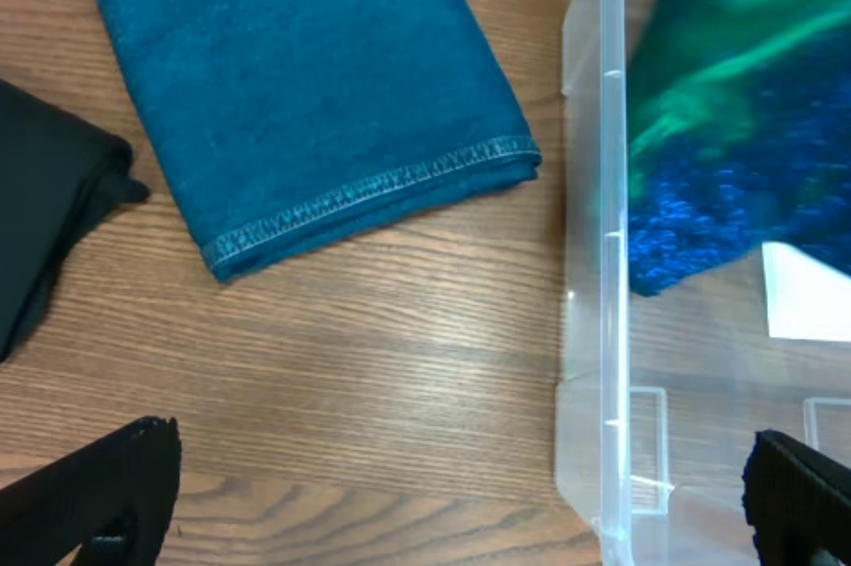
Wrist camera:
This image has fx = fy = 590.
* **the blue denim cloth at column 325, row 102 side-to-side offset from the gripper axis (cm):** 7.8 left
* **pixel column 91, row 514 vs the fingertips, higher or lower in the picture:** lower
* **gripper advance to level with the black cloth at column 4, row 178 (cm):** 23.2
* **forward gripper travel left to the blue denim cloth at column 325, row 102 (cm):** 27.4
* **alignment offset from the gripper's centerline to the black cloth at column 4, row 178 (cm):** 25.0 left / 3.7 down
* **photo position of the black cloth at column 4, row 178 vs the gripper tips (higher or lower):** higher
